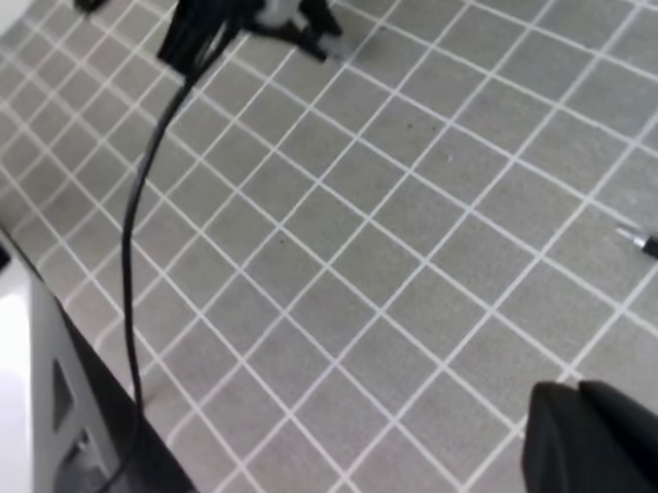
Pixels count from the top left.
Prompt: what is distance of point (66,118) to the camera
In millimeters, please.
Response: 500

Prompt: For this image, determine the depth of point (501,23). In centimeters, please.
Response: 41.3

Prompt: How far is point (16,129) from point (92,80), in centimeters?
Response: 7.4

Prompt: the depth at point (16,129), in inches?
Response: 20.2

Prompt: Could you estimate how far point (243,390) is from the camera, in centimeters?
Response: 37.9

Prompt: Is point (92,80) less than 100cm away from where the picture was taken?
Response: Yes.

